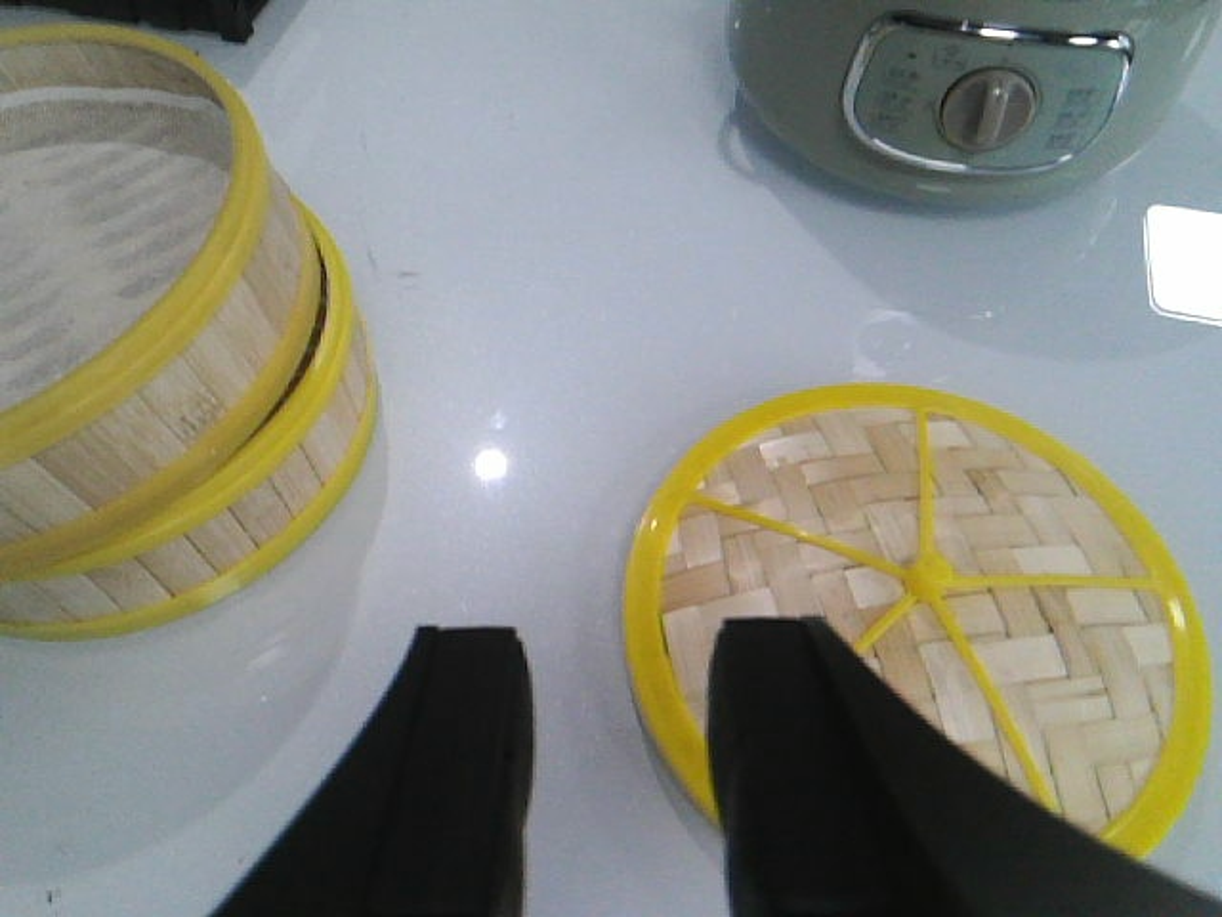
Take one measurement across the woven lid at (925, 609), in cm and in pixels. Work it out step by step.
Actual size ≈ 21.9 cm
Edge pixels: (629, 580), (1201, 637)
Size in the image = √((1201 - 629)² + (637 - 580)²) = 575 px
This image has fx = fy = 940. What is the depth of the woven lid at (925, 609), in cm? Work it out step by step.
Depth = focal length × actual size / size in the image = 940 × 21.9 / 575 = 35.8 cm
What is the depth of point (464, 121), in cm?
55.0
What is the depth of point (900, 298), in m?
0.480
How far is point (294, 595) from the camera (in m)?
0.387
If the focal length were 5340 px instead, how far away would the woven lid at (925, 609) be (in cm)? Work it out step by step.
Depth = focal length × actual size / size in the image = 5340 × 21.9 / 575 = 203.4 cm
